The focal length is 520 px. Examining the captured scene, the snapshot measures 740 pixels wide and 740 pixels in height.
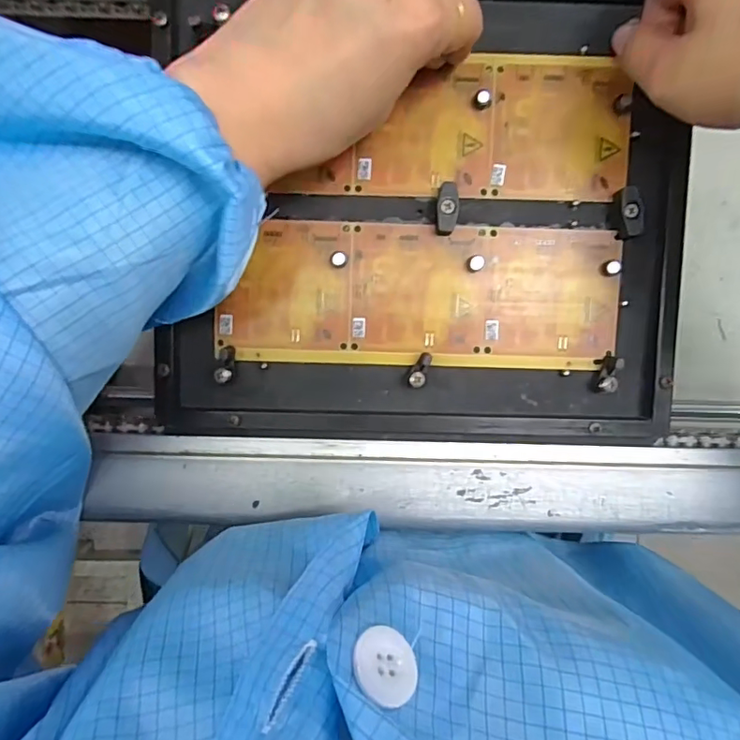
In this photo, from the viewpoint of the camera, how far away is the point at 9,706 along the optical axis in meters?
0.160

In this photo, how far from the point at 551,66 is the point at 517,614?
0.853 ft

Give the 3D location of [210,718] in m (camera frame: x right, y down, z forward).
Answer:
(-0.046, 0.102, 0.149)

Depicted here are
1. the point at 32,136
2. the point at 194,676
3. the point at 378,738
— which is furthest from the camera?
the point at 32,136

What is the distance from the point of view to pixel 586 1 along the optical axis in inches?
10.36

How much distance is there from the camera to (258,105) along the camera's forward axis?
7.78 inches

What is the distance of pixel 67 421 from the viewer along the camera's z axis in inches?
7.56

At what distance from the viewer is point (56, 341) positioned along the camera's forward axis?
0.179m

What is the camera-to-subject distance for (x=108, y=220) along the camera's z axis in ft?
0.587

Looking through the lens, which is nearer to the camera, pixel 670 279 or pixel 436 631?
pixel 436 631

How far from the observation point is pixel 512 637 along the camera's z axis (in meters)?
0.163

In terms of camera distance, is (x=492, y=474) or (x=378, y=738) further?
(x=492, y=474)

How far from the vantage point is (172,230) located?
0.189 meters

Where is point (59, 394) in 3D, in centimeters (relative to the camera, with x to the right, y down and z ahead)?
(-10.8, 0.9, 18.2)

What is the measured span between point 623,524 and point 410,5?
262 millimetres

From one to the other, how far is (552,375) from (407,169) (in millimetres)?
134

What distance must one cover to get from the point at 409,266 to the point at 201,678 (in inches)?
8.12

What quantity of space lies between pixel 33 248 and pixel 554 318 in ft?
0.774

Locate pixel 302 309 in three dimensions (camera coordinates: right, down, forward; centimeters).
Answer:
(-3.6, -3.2, 28.0)

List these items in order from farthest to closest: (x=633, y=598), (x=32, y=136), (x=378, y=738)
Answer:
1. (x=633, y=598)
2. (x=32, y=136)
3. (x=378, y=738)

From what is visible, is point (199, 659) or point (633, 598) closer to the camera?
point (199, 659)

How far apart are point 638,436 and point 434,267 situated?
0.141 meters

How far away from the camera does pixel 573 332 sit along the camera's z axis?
283mm
